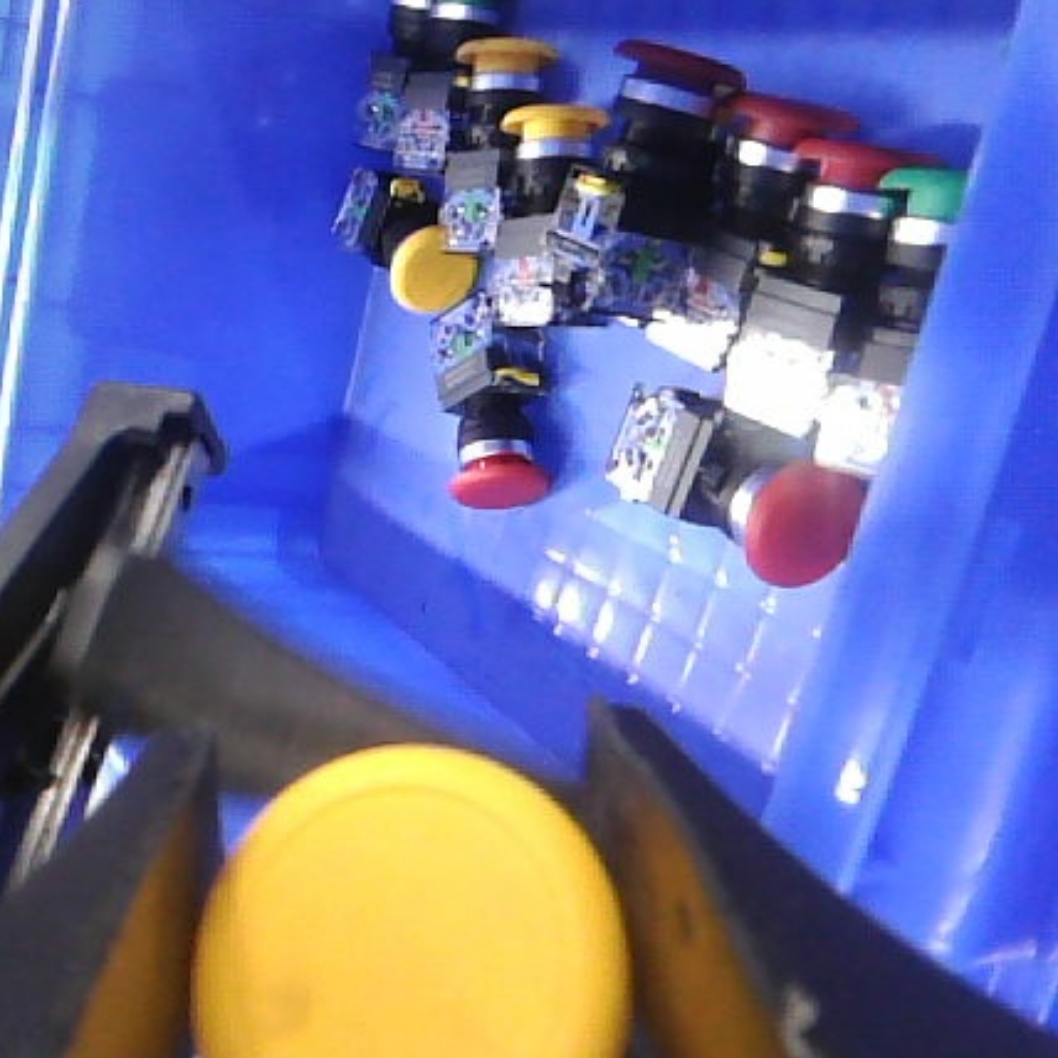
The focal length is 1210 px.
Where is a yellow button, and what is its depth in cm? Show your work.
Position in the image: (411, 935)
Endpoints: (206, 922), (621, 922)
Size in the image = 621 - 206 = 415 px
Real size ≈ 3.4 cm
Depth = focal length · real size / size in the image = 1210 · 3.4 / 415 = 9.9 cm
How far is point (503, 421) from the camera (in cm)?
45.4
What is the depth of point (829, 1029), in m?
0.07
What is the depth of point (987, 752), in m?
0.17
